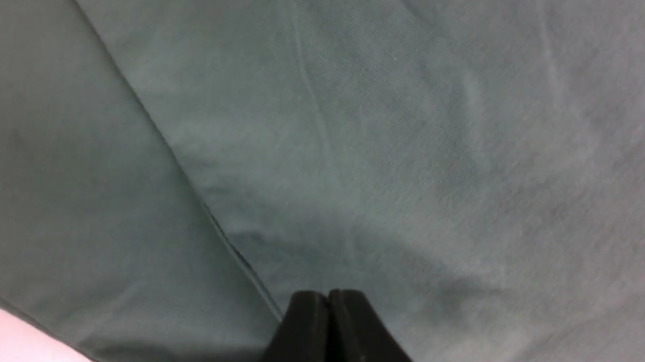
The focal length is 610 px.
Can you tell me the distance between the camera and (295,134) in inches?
7.02

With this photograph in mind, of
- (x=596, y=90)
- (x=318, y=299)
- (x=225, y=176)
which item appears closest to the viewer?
(x=318, y=299)

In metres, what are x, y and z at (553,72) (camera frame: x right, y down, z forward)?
(0.060, -0.028, 0.162)

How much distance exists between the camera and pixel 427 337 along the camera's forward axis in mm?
171

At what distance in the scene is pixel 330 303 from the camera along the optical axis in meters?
0.109

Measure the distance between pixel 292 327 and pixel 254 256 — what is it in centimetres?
7.8

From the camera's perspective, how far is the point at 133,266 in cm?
19.2

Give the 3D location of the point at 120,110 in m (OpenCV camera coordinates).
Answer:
(-0.064, -0.022, 0.192)

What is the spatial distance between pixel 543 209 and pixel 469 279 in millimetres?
27

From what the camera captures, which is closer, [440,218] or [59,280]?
[440,218]

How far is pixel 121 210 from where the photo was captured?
19.3cm

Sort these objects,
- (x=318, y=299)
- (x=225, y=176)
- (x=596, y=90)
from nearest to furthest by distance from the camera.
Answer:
1. (x=318, y=299)
2. (x=596, y=90)
3. (x=225, y=176)

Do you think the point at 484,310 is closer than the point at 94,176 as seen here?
Yes

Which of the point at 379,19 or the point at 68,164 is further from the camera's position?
the point at 68,164

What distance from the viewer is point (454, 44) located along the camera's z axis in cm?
16.7

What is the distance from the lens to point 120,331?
19.3 cm

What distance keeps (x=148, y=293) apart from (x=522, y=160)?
4.64 inches

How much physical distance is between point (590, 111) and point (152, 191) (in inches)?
5.01

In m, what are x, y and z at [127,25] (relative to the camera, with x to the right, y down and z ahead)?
(-0.060, -0.048, 0.189)

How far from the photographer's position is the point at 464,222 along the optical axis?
168 mm

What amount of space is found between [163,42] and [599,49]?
0.402 ft

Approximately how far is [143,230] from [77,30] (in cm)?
6.8

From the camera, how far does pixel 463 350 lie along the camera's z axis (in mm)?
169
